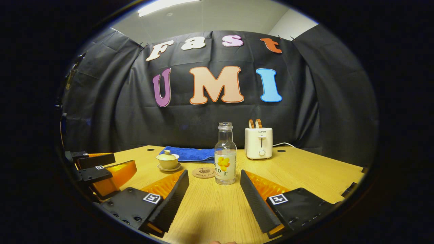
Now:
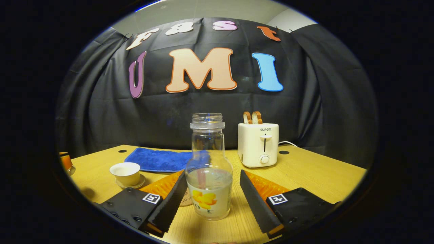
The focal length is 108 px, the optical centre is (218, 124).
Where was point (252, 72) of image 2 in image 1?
[256, 86]
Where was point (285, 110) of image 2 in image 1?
[283, 117]
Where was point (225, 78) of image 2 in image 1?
[235, 92]
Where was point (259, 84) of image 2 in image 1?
[261, 97]
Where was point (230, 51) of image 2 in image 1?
[238, 69]
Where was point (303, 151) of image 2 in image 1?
[300, 151]
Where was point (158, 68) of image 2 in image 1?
[181, 83]
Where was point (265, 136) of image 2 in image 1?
[262, 136]
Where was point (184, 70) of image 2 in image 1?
[203, 86]
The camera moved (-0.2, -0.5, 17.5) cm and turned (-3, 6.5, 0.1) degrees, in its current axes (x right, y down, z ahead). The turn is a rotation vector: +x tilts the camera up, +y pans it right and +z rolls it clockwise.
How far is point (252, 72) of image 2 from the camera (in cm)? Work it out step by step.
Same point in image 1: (256, 86)
Lens distortion: too large to triangulate
Estimated depth ~ 52.0 cm
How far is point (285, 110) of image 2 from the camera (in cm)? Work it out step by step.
Same point in image 1: (283, 117)
Lens distortion: too large to triangulate
Estimated depth ~ 53.2 cm
